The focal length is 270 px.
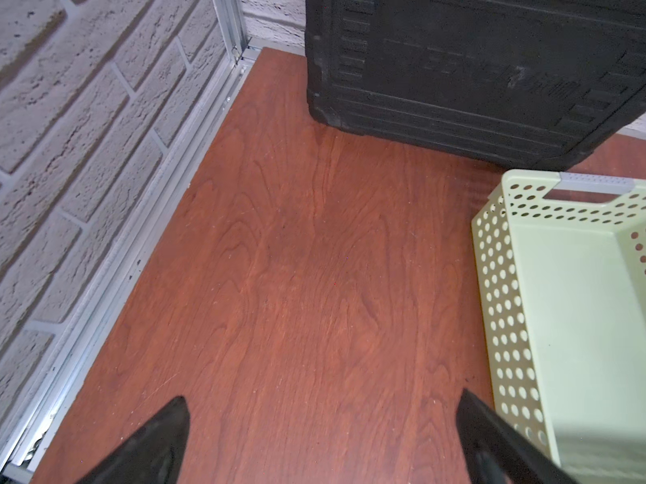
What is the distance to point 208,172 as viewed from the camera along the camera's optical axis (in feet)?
1.280

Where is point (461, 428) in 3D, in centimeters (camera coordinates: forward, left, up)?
(8.7, -4.6, -5.7)

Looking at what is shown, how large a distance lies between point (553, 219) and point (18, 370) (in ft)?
2.133

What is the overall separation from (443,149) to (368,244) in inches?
7.05

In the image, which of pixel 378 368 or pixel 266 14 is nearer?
pixel 378 368

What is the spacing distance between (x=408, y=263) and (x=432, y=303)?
53 mm

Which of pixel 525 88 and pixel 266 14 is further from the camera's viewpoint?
pixel 266 14

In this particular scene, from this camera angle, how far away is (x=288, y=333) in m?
0.308

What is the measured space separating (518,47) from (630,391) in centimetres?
35.6

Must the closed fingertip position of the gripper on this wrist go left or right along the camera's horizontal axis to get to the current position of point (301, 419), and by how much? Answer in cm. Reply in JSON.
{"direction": "left", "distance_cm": 2.2}

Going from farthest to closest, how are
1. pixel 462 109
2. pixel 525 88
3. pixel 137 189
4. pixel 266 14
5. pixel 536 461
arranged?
pixel 266 14, pixel 137 189, pixel 462 109, pixel 525 88, pixel 536 461

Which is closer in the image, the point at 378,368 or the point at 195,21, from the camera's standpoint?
the point at 378,368

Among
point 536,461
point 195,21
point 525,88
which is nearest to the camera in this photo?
point 536,461

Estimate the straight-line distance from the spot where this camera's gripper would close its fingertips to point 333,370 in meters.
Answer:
0.217

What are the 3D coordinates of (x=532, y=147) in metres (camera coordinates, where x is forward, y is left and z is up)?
(0.346, -0.268, 0.112)

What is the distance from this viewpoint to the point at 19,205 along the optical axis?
0.263 metres

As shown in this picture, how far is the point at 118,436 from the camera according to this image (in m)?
0.269

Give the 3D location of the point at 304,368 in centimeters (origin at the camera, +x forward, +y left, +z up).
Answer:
(29.5, 2.0, -13.0)

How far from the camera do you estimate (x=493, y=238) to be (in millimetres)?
304

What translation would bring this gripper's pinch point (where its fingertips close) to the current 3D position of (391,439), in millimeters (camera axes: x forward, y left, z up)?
(178, -69, -135)

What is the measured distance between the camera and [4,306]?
0.891 feet

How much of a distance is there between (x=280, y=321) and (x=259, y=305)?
0.030m

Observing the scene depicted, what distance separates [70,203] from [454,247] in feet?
1.506

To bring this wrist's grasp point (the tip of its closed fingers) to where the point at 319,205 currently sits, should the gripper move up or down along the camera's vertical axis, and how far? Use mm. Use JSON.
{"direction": "up", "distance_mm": 98}

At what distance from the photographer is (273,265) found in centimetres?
33.9

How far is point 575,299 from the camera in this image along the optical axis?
0.324m

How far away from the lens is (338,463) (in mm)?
263
